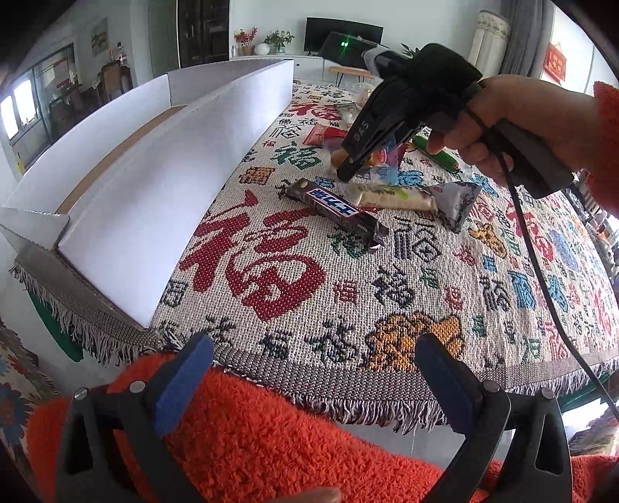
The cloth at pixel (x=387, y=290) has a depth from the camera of 7.0 inches.
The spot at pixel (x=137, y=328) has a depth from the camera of 5.2 inches.
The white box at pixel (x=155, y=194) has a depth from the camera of 4.9 inches.
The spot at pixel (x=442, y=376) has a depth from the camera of 3.0 inches.
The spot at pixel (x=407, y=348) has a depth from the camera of 6.0 inches.
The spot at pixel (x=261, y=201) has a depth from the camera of 8.7 inches.
